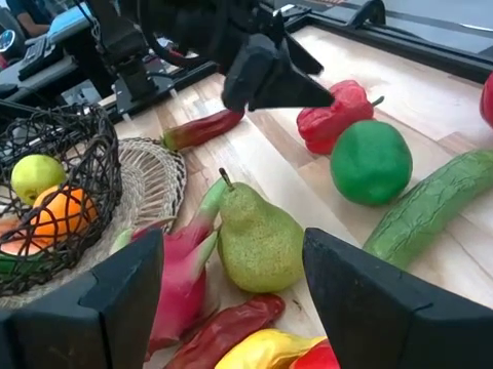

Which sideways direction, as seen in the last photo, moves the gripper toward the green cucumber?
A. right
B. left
A

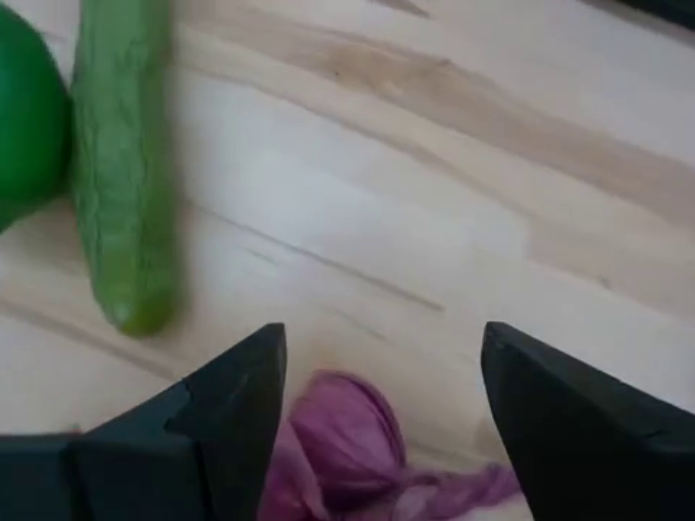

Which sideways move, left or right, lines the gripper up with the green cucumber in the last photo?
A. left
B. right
A

